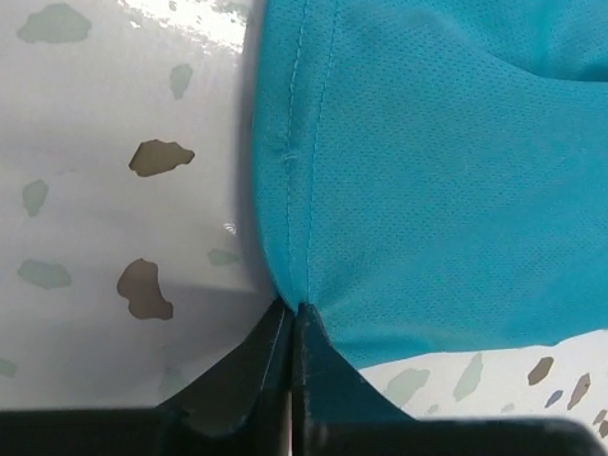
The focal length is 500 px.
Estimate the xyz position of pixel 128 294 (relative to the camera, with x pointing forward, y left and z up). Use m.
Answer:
(0.130, 0.046, -0.017)

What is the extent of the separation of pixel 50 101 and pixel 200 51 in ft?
0.116

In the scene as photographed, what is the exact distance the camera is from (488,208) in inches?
6.52

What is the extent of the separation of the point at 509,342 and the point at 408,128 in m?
0.102

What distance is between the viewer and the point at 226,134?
0.128 metres

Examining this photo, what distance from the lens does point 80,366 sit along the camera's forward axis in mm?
131

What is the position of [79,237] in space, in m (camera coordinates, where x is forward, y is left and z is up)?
(0.121, 0.054, -0.002)

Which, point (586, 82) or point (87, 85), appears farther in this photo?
point (586, 82)

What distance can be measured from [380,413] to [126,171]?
83 mm

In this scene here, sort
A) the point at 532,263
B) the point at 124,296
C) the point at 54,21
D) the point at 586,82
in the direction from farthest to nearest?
the point at 532,263 → the point at 586,82 → the point at 124,296 → the point at 54,21

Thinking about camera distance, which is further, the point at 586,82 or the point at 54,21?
the point at 586,82

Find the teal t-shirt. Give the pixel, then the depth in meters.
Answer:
[479,138], 0.154 meters

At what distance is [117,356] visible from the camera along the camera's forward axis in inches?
5.28

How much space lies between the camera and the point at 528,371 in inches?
8.50

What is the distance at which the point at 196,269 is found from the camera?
136 mm

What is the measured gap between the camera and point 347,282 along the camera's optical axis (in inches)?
5.99

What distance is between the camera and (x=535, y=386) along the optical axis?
0.222 m

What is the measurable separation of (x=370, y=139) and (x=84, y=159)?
75mm
